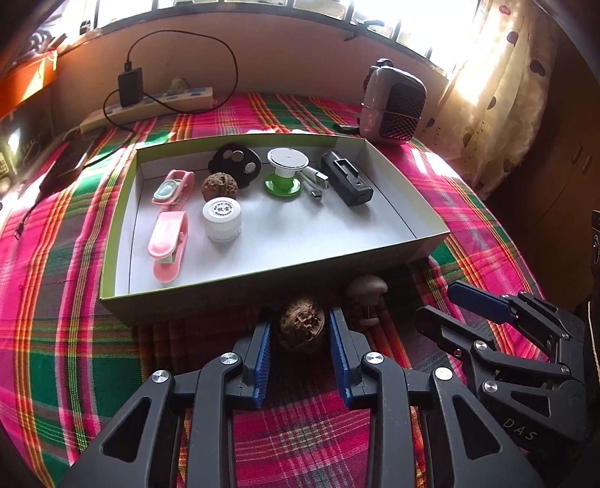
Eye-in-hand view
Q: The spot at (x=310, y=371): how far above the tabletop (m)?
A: 0.000 meters
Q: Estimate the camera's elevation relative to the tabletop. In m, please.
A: 0.126 meters
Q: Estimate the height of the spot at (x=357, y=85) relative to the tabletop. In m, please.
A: 0.053 meters
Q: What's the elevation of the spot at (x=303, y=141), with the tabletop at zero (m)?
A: 0.028 meters
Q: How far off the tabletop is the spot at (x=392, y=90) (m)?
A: 0.097 meters
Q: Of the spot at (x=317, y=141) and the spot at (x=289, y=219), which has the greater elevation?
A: the spot at (x=317, y=141)
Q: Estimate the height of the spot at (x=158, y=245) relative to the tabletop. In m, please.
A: 0.028 meters
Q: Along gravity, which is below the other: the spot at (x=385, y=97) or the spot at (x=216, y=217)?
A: the spot at (x=216, y=217)
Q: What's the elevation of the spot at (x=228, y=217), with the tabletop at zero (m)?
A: 0.020 meters
